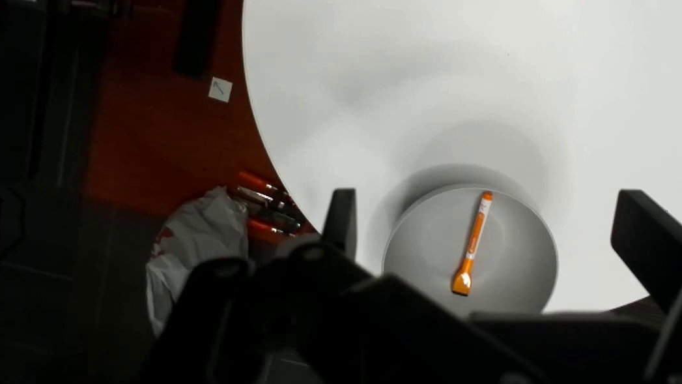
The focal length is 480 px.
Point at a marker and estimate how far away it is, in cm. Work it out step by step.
Location: (475, 236)
Edge pixels: (459, 294), (484, 192)
Size in the image = √((484 - 459)² + (294 - 192)²) = 105 px
Real size ≈ 11.2 cm
Depth = focal length · real size / size in the image = 480 · 11.2 / 105 = 51.2 cm
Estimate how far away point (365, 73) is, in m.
0.47
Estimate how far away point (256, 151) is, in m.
1.30
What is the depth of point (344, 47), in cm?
46.5
